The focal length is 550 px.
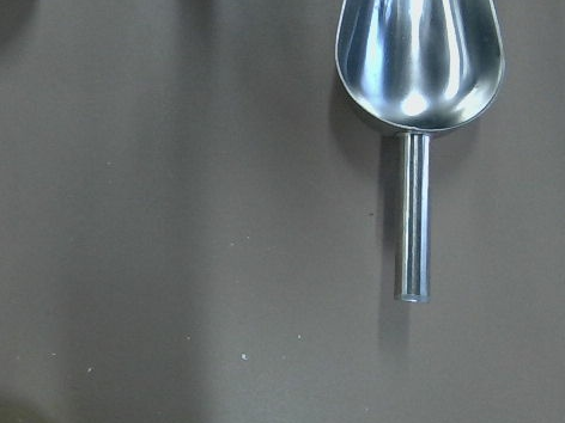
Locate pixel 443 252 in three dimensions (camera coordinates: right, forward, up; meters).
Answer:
(0.101, 0.357, -0.026)

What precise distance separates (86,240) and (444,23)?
10.19 inches

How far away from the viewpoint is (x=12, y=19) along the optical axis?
13.71 inches

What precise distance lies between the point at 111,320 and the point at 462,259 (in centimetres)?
22.5

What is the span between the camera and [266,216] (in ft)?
1.159

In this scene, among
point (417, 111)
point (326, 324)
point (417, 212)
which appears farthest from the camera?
point (326, 324)

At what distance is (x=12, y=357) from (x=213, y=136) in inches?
7.45

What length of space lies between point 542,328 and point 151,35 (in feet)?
1.021

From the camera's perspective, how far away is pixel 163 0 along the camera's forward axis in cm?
35.3

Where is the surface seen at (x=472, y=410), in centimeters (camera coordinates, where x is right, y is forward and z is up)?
(11.8, 35.6, -12.4)

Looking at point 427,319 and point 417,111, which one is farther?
point 427,319

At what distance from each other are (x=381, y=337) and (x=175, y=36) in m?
0.234

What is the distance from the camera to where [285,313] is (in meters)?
0.352

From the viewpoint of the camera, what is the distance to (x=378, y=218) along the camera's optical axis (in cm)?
35.7

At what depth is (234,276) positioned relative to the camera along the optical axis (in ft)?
1.152

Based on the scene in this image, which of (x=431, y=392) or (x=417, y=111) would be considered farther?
(x=431, y=392)

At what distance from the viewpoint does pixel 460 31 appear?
334 mm

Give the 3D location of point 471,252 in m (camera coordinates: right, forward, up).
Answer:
(0.119, 0.358, -0.026)

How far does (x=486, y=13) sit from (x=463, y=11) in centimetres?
1.3

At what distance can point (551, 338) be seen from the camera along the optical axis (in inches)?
14.15

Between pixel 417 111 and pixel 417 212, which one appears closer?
pixel 417 212

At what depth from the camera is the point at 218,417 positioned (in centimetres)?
34.8

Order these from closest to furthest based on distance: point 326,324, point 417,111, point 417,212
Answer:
1. point 417,212
2. point 417,111
3. point 326,324
